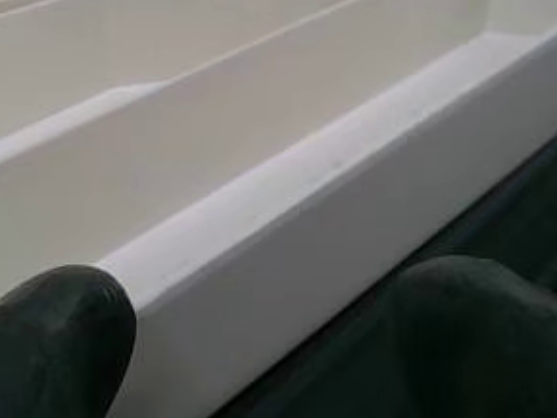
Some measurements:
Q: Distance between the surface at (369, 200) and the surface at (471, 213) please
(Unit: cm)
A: 4.9 centimeters
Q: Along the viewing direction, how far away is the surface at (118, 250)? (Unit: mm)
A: 156 millimeters
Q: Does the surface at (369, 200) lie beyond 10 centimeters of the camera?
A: yep
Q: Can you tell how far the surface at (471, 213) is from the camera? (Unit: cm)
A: 18.6 centimeters
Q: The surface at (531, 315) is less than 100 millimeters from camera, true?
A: yep
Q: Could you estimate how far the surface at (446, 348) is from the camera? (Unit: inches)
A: 3.5 inches
